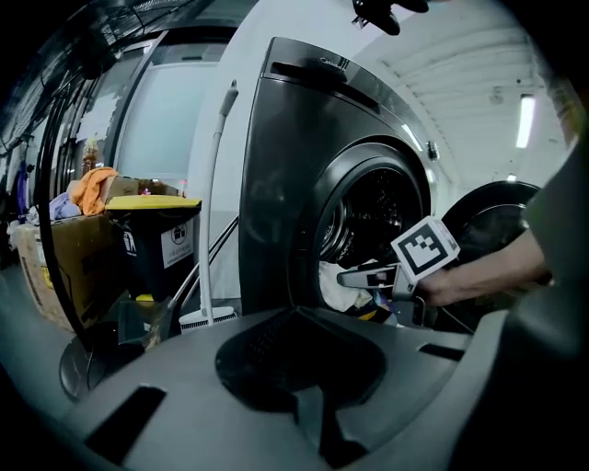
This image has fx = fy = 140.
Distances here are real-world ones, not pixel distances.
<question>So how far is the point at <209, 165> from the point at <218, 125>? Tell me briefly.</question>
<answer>Roughly 0.120 metres.</answer>
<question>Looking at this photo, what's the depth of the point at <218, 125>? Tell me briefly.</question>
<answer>Somewhere near 0.299 metres.</answer>
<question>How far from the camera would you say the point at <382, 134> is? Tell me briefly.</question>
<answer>Maybe 0.177 metres.</answer>
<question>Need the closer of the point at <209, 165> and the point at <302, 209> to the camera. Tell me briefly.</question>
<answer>The point at <302, 209> is nearer.</answer>
